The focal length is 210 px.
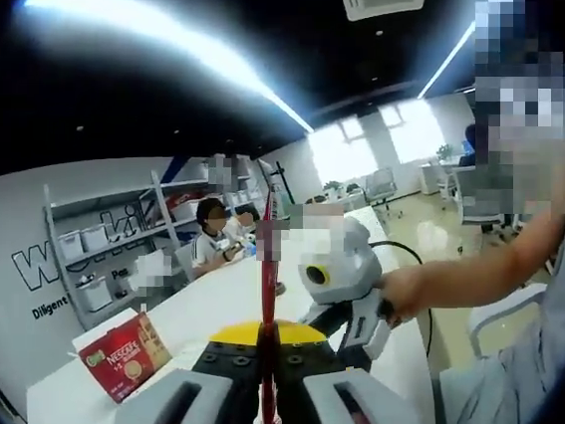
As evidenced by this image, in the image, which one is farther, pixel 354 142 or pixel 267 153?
pixel 267 153

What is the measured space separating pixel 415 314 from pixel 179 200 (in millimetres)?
3736

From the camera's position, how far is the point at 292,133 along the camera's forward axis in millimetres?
5287

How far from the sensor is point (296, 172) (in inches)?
215.35

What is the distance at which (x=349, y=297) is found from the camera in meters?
0.19

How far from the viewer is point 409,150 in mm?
4533

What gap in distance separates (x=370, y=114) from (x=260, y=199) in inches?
143.22

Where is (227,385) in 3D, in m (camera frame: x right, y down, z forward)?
(-0.017, 0.055, 0.048)

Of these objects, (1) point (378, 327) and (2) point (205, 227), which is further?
(2) point (205, 227)

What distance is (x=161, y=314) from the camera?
0.83m

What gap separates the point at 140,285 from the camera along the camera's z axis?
1.82 metres

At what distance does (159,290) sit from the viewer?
2.28 metres

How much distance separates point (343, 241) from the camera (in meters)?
0.19

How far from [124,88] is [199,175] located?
2.20 metres

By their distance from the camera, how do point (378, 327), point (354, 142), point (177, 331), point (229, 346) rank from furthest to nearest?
point (354, 142)
point (177, 331)
point (378, 327)
point (229, 346)

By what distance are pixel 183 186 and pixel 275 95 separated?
202.9 centimetres

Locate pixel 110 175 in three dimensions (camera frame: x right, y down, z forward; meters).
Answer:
(-2.467, -0.573, 2.239)
